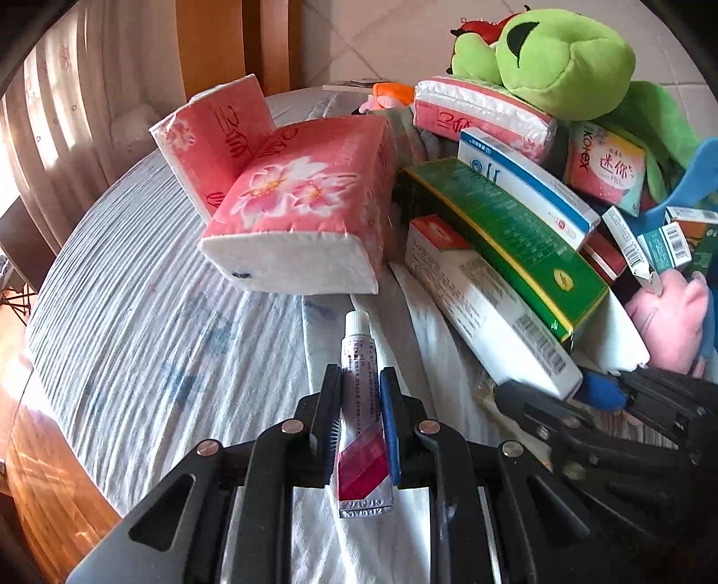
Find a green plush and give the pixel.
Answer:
(561, 59)

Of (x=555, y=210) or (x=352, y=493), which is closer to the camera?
(x=352, y=493)

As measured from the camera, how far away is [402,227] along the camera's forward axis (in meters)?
0.208

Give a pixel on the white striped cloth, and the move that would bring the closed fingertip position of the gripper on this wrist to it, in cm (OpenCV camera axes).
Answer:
(157, 292), offset (-15.0, -4.3, 3.8)

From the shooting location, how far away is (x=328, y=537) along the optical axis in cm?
9.4

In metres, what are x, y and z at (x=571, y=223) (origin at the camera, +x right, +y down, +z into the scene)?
(0.142, -0.053, 0.138)

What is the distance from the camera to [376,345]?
0.509 feet

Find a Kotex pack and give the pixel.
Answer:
(606, 166)

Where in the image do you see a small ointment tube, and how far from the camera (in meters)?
(359, 355), 0.119 meters

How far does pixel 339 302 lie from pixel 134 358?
0.147 meters

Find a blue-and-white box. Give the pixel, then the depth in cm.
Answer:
(530, 180), 15.2 cm

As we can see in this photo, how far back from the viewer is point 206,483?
5.0 centimetres

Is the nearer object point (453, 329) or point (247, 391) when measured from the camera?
point (247, 391)

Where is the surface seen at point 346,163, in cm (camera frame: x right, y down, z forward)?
(-0.6, -7.9, 14.3)

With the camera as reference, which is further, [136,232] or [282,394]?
[136,232]

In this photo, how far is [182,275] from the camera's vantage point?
0.585 feet

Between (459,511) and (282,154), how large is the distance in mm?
194

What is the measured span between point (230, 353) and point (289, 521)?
119 mm

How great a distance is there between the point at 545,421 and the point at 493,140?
0.197 m

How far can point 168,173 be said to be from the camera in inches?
10.80

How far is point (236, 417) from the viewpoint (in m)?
0.126

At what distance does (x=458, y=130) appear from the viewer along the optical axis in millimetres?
201
